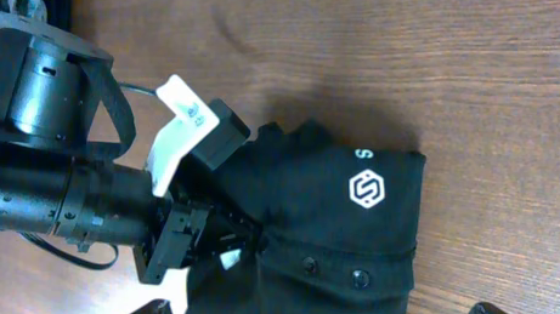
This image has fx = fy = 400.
estimated 3D distance, point x=451, y=148 to point x=194, y=263 ... 20.5 cm
camera proximity point x=335, y=220 vs point x=220, y=296 ... point x=335, y=220
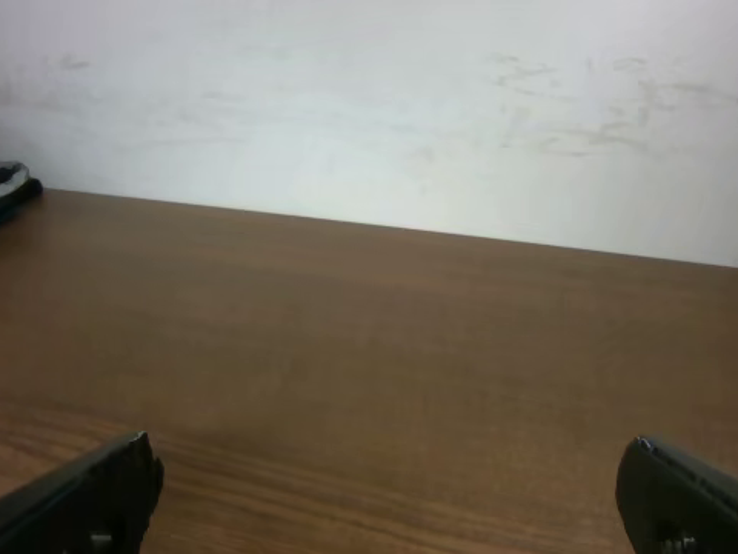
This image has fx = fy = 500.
estimated 3D distance, point x=674, y=474 to point x=335, y=480 ... 24.9 cm
camera proximity point x=492, y=351 vs point x=588, y=59 ... point x=492, y=351
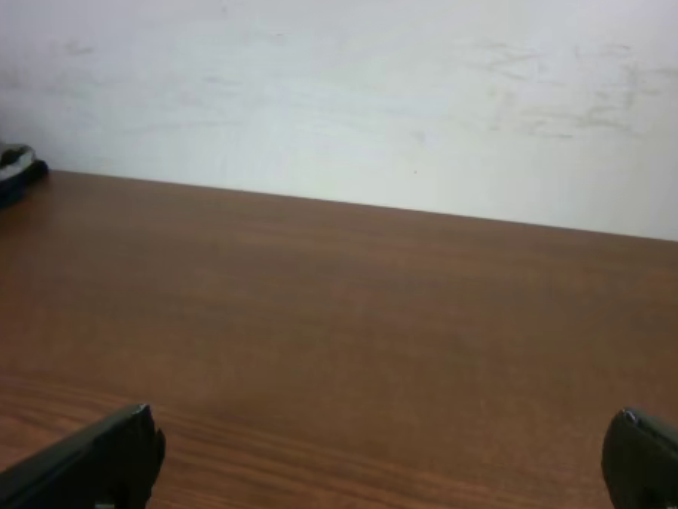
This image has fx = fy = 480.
estimated 3D distance, point x=377, y=307 to point x=441, y=119 ... 26.1 cm
camera proximity point x=441, y=119 vs point x=444, y=393 ... point x=444, y=393
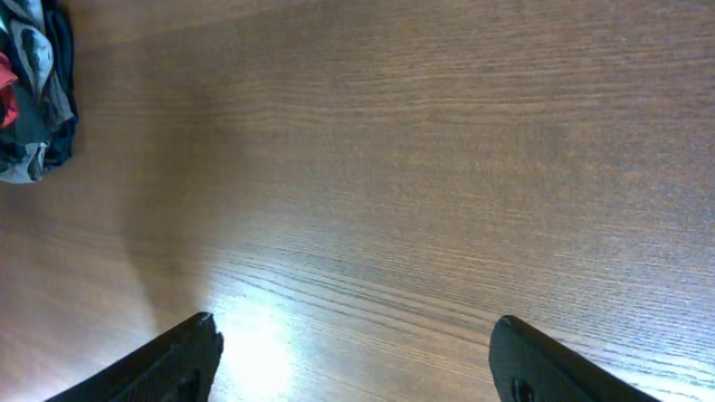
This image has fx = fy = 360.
estimated 3D distance, point x=211, y=24 to point x=175, y=29 ... 5.4 cm
camera proximity point x=392, y=384 vs point x=175, y=29 ... point x=392, y=384
